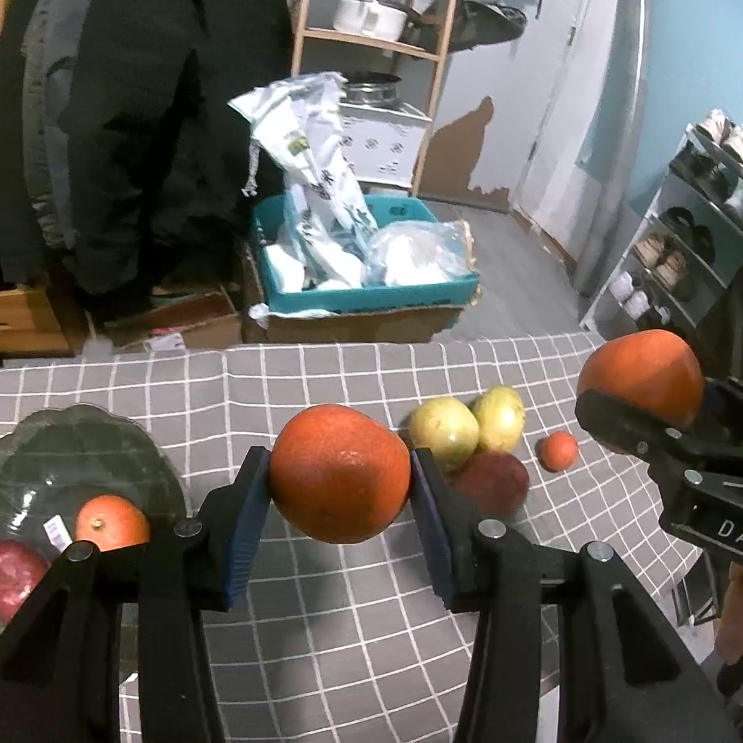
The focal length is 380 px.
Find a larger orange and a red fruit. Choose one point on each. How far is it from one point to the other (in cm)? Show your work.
Larger orange: pixel (341, 469), depth ≈ 9.9 cm
Red fruit: pixel (495, 480), depth ≈ 29.5 cm
Difference across the image ≈ 15.5 cm
Depth difference = 29.5 - 9.9 = 19.6 cm
Total distance = √(difference across the image² + depth difference²) = √(15.5² + 19.6²) = 25.0 cm
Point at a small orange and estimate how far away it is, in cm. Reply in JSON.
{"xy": [109, 522], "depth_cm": 21.7}
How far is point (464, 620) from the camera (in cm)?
25.2
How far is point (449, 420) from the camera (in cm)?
32.1
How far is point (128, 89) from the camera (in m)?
0.33
